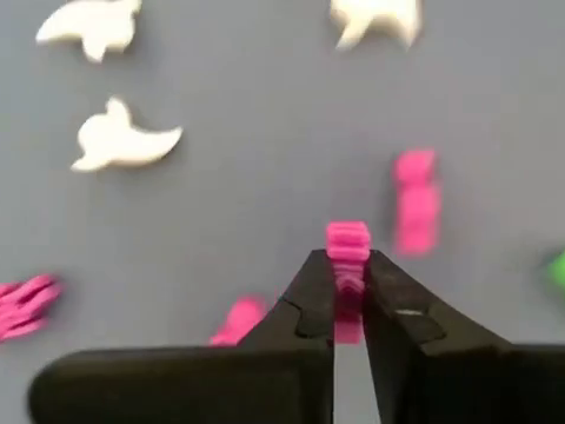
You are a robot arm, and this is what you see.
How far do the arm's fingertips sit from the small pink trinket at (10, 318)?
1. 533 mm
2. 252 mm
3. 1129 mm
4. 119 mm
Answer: 4
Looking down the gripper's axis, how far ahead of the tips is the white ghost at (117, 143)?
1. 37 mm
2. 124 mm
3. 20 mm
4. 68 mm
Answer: 1
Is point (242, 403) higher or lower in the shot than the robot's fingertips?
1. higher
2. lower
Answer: 2
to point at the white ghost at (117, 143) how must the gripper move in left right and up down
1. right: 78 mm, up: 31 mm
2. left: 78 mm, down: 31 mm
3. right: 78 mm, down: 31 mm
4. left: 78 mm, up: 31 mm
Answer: 4
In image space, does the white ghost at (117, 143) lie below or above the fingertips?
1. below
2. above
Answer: 2
